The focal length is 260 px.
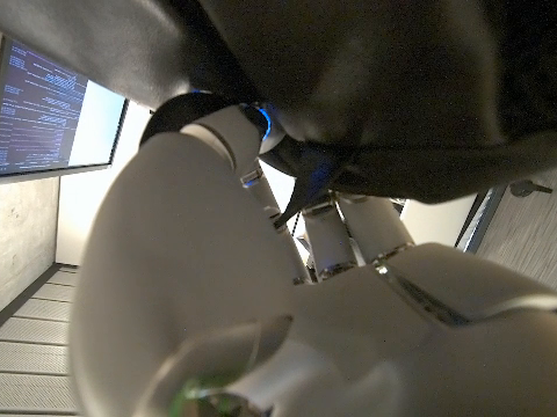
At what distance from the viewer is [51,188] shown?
176.4 centimetres

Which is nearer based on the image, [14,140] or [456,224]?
[14,140]

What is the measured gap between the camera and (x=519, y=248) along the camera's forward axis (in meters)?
1.705

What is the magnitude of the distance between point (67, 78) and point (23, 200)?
1413 millimetres

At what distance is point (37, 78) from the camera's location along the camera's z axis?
52.4 cm

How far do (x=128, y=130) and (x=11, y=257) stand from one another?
1107 millimetres

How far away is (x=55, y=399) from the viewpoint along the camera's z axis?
1.071 metres

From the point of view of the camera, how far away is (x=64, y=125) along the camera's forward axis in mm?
665

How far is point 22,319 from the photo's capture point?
138.1 cm

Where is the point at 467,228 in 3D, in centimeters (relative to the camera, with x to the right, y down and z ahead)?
(127.2, 13.5, 196.4)

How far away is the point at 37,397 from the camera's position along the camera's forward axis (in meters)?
1.047

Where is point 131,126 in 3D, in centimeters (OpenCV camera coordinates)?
(-114.5, -58.4, 188.4)

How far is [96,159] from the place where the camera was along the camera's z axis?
903 millimetres

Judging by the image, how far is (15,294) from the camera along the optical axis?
149.7 centimetres

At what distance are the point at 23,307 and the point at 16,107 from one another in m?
1.688

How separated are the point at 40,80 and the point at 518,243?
7.578ft

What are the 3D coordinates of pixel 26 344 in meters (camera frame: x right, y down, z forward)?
(-1.441, 0.715, 1.251)

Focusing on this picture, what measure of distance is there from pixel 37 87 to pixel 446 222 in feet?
7.594

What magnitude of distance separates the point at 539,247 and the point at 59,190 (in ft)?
10.511
